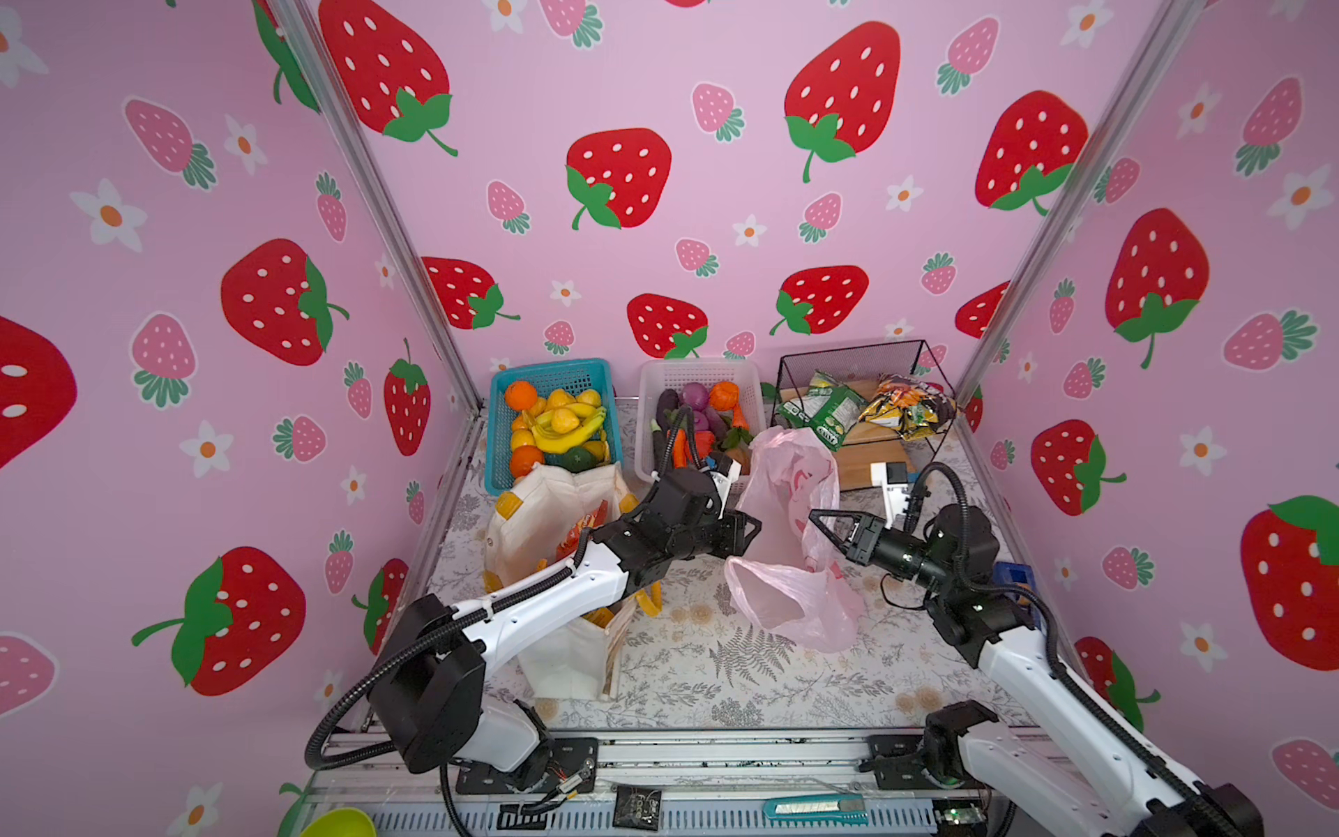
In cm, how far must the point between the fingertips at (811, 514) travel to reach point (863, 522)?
7.9
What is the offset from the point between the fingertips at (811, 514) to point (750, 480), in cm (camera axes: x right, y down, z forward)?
-8.5, -4.8, 2.7
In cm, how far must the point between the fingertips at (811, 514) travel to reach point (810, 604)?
14.5
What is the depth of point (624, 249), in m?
0.970
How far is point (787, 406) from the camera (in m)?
0.956
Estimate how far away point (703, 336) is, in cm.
114.5
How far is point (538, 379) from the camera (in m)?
1.190
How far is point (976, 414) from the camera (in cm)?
122.9
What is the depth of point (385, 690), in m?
0.445
